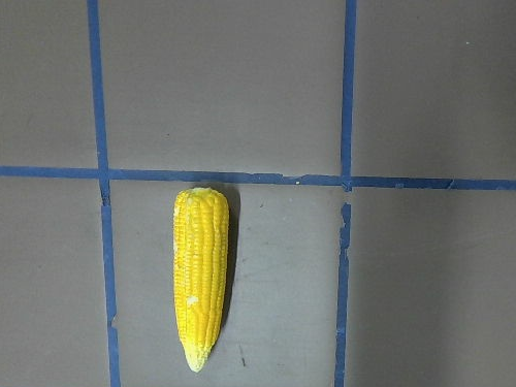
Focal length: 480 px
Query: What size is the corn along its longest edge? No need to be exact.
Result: 181 millimetres
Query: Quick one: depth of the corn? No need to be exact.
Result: 430 millimetres
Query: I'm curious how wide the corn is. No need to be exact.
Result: 46 millimetres
